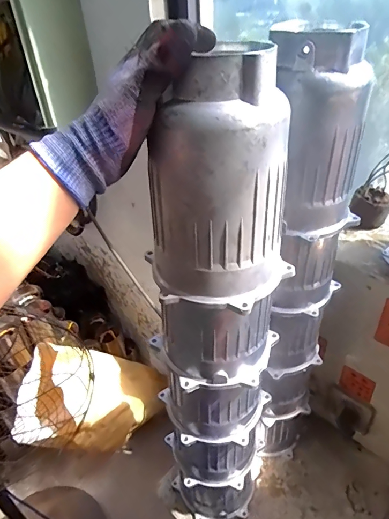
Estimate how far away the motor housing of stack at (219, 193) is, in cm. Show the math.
Opposite edges: (226, 41), (214, 304)
Real size ≈ 25.0 cm
Size in pixels = sqrt((226 - 214)^2 + (304 - 41)^2) = 263 px
Focal length ≈ 380 px
Distance = focal length * real size / size in pixels = 380 * 25.0 / 263 = 36.1 cm
